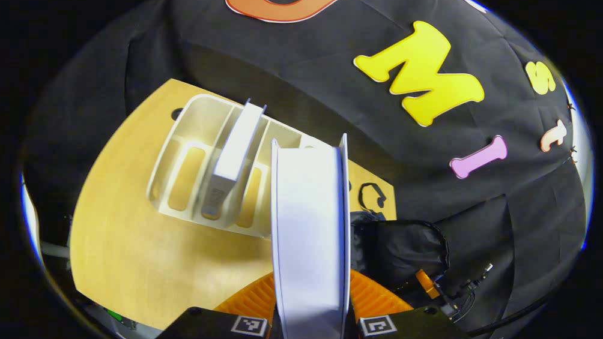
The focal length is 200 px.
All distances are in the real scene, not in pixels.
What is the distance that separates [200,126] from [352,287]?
1.420ft

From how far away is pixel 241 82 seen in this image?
484mm

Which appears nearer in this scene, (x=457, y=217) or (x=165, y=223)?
(x=165, y=223)

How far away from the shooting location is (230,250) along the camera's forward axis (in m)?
0.370

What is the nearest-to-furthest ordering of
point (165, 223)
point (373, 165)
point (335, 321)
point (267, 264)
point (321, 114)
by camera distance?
point (335, 321) < point (165, 223) < point (267, 264) < point (321, 114) < point (373, 165)

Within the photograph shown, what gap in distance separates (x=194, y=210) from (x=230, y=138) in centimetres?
24.2

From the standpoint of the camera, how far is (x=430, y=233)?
1.303 feet

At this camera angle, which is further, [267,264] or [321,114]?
[321,114]

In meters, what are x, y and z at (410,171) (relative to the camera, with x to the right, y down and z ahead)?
(0.464, -0.002, 0.719)

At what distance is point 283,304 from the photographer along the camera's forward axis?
80 millimetres

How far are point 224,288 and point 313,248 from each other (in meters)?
0.380

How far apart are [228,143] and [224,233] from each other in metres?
0.260

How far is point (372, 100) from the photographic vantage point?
1.535 feet

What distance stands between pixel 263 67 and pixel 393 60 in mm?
318

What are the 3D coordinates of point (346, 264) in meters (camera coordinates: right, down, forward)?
(0.023, 0.056, 0.085)

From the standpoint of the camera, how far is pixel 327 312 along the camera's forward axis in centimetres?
7.7

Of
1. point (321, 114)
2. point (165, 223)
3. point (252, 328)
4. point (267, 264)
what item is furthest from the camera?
point (321, 114)

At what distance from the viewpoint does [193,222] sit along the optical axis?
357mm

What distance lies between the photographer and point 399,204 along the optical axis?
837 millimetres

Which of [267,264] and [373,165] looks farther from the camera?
[373,165]

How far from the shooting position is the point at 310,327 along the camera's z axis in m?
0.074

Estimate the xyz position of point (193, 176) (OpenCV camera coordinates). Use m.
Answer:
(-0.257, 0.012, 0.398)

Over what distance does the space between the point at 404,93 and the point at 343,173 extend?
46.4 centimetres
